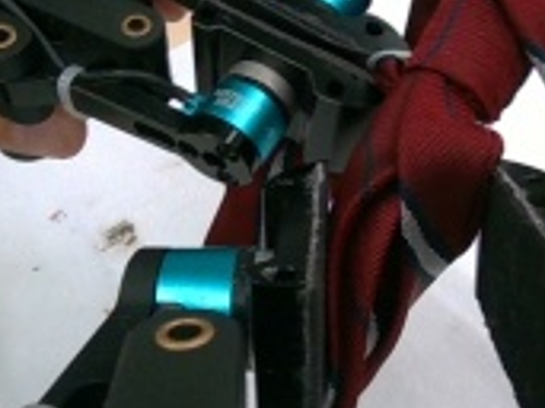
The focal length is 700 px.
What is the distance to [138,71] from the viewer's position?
12.6 cm

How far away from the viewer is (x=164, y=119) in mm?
124

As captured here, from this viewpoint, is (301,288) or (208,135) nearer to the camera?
(301,288)

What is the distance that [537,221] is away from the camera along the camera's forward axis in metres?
0.081

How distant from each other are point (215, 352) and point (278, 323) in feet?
0.034

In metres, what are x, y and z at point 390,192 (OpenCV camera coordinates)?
(0.019, -0.002, 0.108)

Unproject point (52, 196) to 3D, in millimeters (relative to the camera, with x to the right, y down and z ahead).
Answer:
(-132, -5, 435)

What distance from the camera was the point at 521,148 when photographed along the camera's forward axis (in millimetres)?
363

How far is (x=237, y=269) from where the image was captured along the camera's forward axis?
0.083 m

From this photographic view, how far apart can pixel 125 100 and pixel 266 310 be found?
6.4 cm

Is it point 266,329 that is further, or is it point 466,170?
point 466,170

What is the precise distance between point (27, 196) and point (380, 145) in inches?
14.63

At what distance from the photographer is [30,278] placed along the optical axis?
383 millimetres

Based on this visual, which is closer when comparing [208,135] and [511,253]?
[511,253]

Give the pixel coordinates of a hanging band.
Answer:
(393, 231)

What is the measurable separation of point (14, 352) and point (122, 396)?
0.310m

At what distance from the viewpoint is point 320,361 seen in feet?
0.264

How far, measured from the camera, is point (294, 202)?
0.084 m
